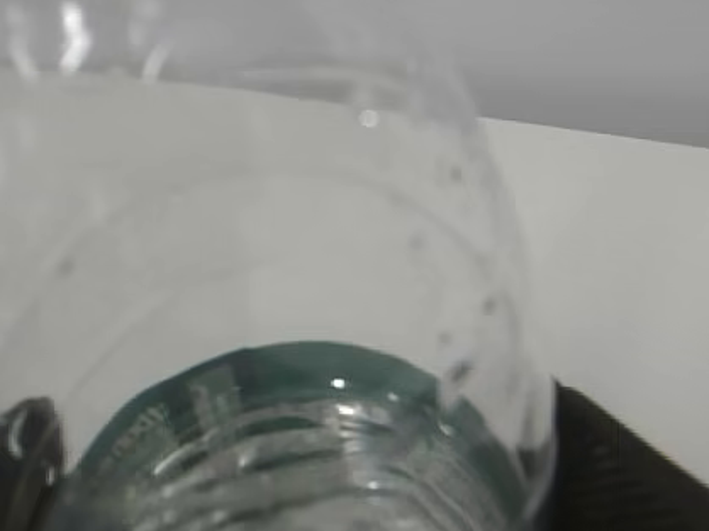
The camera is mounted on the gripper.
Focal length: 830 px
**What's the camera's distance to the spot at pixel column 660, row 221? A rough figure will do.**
26 cm.

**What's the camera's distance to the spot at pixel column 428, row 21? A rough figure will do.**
32 cm.

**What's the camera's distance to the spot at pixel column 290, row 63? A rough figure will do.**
35 cm.

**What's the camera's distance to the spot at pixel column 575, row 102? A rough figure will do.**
31 cm.

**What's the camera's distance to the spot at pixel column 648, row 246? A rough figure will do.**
25 cm.

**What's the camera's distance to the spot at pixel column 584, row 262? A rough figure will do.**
25 cm.

